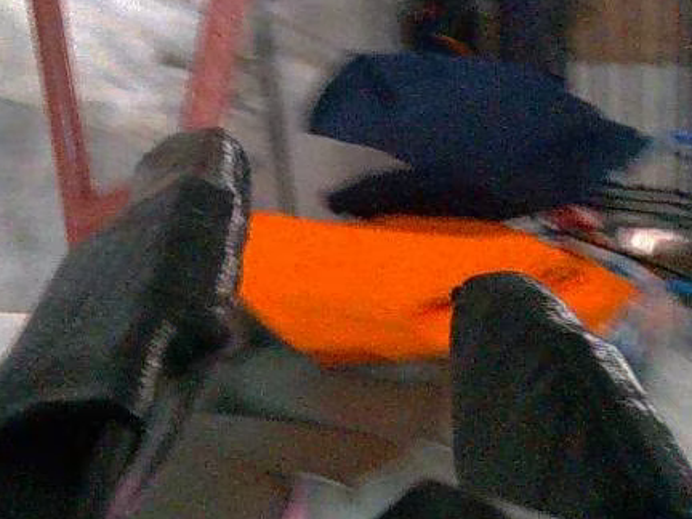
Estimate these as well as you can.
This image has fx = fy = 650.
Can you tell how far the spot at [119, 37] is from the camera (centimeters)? 97.6
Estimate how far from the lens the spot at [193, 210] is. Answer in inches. 2.7
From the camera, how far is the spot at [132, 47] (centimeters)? 100.1
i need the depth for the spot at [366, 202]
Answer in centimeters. 82.7
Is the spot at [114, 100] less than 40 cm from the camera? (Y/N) N
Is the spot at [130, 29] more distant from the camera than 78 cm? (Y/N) Y
